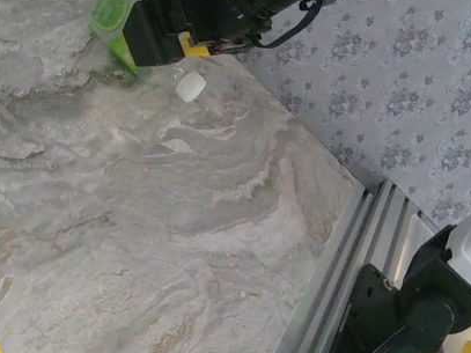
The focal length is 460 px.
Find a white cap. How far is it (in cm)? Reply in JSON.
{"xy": [190, 87], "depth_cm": 52.2}
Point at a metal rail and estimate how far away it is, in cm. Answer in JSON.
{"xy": [311, 323], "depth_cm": 45.4}
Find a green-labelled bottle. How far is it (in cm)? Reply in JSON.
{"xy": [112, 20], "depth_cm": 49.8}
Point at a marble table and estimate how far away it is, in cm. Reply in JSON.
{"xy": [79, 241], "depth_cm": 35.9}
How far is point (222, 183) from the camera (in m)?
0.492
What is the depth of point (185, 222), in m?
0.432
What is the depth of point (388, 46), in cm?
62.8
